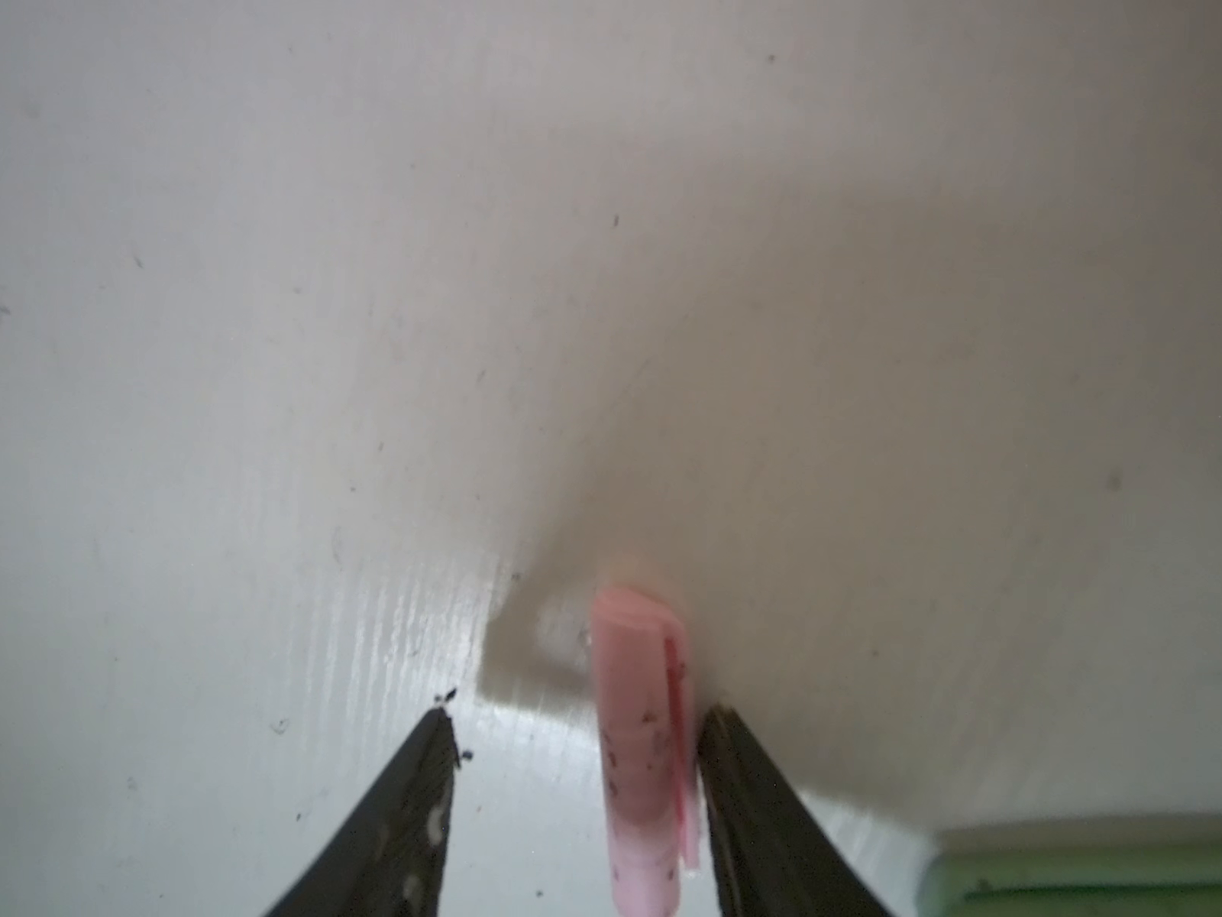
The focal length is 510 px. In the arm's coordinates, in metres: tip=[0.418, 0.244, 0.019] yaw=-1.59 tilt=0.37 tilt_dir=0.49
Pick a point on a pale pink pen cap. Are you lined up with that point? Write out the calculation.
Pale pink pen cap: at (639, 638)
Going straight down, the gripper lands at: (582, 704)
Offset right in the image ≈ 0.012 m
Offset up in the image ≈ 0.019 m
Image right, in the arm's axes = (cos(yaw), sin(yaw)) = (cos(-1.59), sin(-1.59)) = (-0.019, -1.000)
Image up, in the arm's axes = (-sin(yaw), cos(yaw)) = (1.000, -0.019)
Move = offset right * image right + offset up * image up = 0.012 * (-0.019, -1.000) + 0.019 * (1.000, -0.019) = (0.019, -0.012) m
New position = tip + move = (0.418, 0.244) + (0.019, -0.012) = (0.437, 0.232) m
Distance to move = sqrt(0.019^2 + (-0.012)^2) = 0.022 m
Lined up (within 0.02 m)? 0.022 >= 0.02, so no
